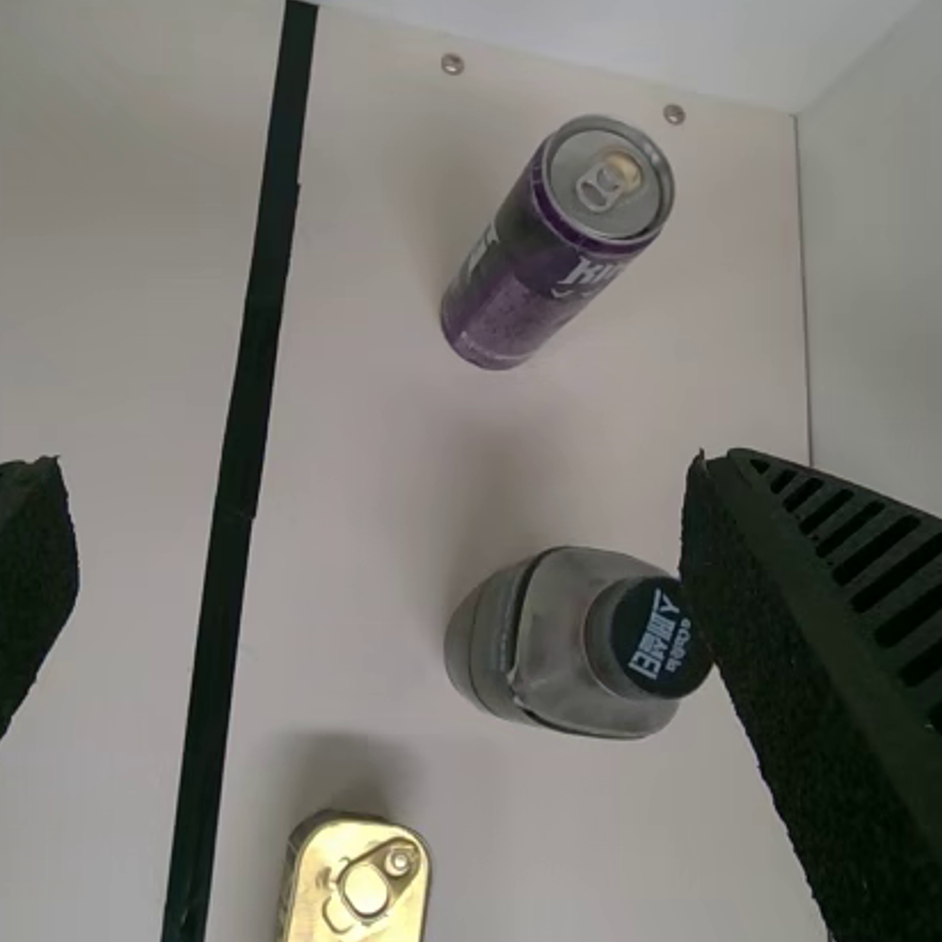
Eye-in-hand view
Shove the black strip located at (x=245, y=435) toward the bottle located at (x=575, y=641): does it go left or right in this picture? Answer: right
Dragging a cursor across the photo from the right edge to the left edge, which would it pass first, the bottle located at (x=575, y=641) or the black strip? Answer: the bottle
